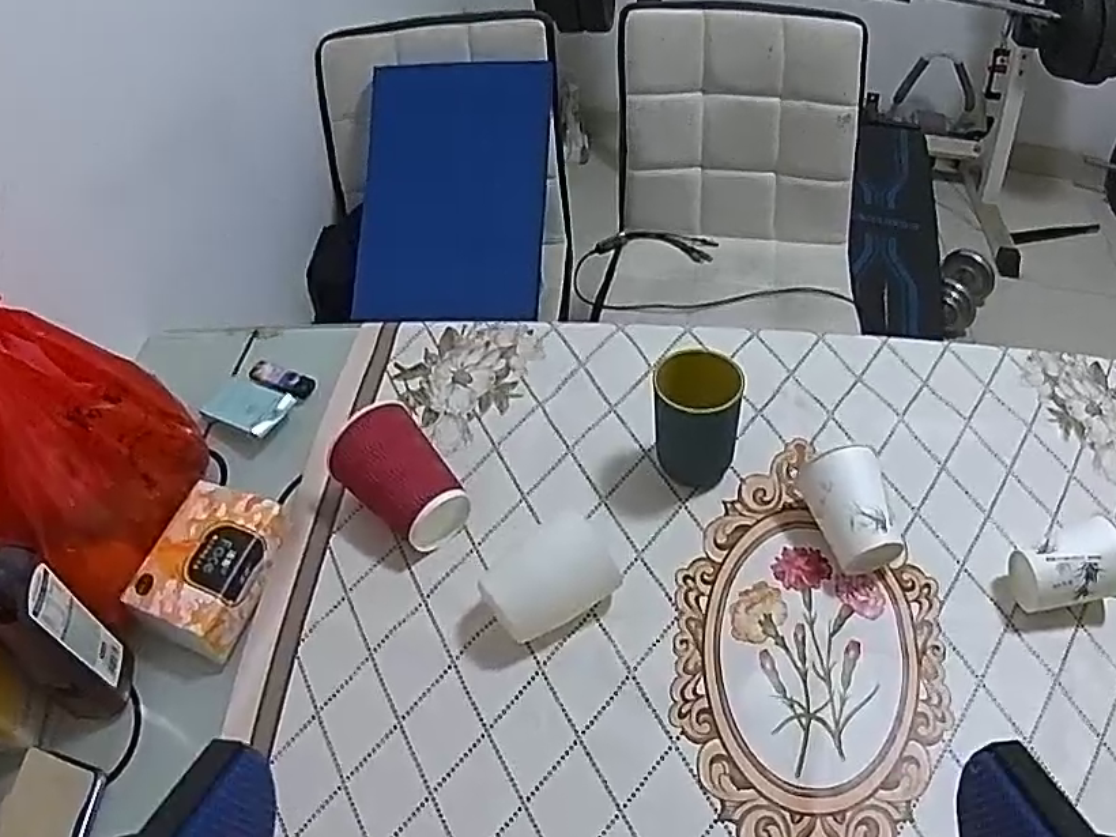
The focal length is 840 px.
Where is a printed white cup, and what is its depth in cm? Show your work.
Location: (843, 487)
Edges: (832, 451), (868, 571)
Apparent size = sqrt((868 - 832)^2 + (571 - 451)^2) = 125 px
Real size: about 10.1 cm
Depth = focal length * real size / apparent size = 840 * 10.1 / 125 = 67.9 cm
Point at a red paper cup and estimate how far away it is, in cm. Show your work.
Location: (381, 456)
Edges: (348, 421), (458, 531)
Apparent size = sqrt((458 - 348)^2 + (531 - 421)^2) = 156 px
Real size: about 13.2 cm
Depth = focal length * real size / apparent size = 840 * 13.2 / 156 = 71.1 cm
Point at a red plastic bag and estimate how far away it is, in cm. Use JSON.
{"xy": [56, 438], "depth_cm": 59.4}
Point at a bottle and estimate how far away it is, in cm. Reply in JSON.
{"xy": [10, 592], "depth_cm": 49.0}
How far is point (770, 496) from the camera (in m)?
0.728
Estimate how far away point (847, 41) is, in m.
1.161
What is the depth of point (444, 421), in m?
0.796
